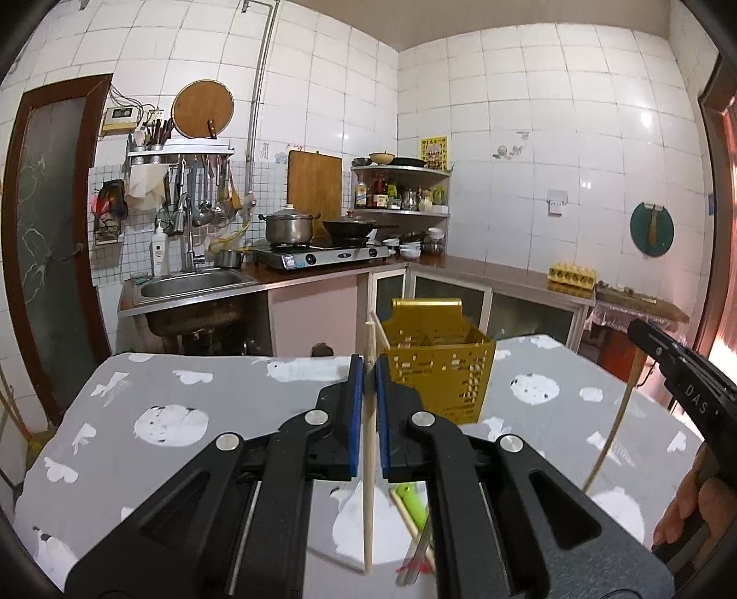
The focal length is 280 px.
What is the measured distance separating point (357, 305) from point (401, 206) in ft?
2.849

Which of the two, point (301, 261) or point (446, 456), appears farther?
point (301, 261)

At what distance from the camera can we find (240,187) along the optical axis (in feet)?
4.629

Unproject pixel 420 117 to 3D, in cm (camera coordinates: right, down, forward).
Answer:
(44.0, -147.9, 204.0)

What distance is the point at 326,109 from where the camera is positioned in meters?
1.688

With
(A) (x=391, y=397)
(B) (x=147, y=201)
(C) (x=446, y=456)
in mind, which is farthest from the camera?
(B) (x=147, y=201)

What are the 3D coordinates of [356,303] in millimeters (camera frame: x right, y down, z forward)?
(-64, 52, 1558)

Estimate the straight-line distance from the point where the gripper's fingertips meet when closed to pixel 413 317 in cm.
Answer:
27.1

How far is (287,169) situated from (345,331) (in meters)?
1.053

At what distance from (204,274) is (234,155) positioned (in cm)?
71.0

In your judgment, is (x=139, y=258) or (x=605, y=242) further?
(x=605, y=242)

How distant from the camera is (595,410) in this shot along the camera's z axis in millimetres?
346

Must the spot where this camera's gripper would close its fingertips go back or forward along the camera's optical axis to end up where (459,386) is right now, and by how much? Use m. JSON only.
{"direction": "forward", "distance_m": 0.216}

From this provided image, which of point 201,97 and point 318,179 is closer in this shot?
point 201,97

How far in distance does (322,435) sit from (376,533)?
0.229 metres

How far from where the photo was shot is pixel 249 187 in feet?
4.718

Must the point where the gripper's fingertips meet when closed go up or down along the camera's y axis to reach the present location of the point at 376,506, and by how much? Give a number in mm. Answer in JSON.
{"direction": "down", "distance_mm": 184}

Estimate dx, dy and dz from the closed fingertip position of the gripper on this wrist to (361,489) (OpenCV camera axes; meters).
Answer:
(-0.007, 0.177, 0.126)

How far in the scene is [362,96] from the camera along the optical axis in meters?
1.871

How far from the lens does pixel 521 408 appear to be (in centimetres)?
38.3

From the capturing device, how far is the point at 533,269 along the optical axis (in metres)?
1.681

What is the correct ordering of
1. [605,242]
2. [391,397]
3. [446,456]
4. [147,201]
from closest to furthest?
[446,456] < [391,397] < [147,201] < [605,242]

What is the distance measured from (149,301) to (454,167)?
208.7cm

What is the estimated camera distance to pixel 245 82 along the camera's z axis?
48.25 inches

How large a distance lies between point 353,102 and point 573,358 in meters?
2.159

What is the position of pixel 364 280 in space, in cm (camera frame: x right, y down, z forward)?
(-2.0, -6.9, 151.7)

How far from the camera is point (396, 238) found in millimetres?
2233
